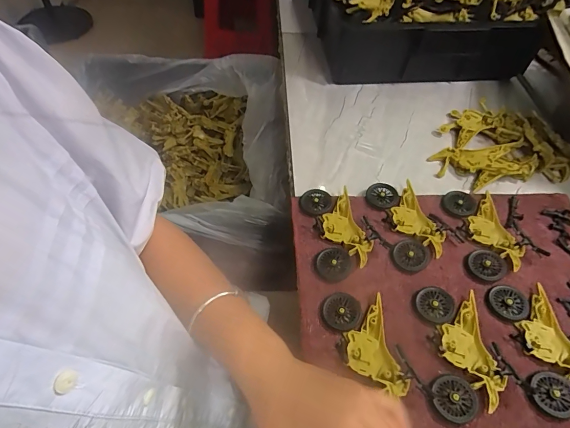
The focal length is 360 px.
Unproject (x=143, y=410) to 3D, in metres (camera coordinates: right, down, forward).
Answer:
(-0.097, 0.134, 0.248)

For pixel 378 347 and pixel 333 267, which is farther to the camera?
pixel 333 267

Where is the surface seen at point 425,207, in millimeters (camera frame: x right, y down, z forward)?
(170, -8, 438)

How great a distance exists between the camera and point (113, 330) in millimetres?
218

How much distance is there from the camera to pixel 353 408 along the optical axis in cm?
22.7

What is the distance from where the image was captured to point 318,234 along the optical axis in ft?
1.334

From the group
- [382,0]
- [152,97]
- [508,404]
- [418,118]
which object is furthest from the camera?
[152,97]

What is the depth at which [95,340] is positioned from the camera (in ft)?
0.677

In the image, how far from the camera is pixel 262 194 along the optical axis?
0.598 m

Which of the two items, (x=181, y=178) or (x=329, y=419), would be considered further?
(x=181, y=178)

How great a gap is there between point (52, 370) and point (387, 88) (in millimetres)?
566

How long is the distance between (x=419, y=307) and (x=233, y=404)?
215 mm

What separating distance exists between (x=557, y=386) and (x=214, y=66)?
736 mm

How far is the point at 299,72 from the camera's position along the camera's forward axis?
607 mm

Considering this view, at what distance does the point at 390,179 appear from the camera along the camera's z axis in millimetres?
468

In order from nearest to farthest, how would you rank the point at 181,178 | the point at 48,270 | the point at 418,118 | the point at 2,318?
the point at 2,318, the point at 48,270, the point at 418,118, the point at 181,178

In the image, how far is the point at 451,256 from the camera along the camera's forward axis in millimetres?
395

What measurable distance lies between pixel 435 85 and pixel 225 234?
422 millimetres

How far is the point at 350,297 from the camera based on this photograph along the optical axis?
1.172ft

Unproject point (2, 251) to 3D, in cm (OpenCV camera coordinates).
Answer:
(-13.6, 1.8, 17.5)

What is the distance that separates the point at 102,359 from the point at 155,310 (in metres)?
0.048

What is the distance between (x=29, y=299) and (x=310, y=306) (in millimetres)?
239
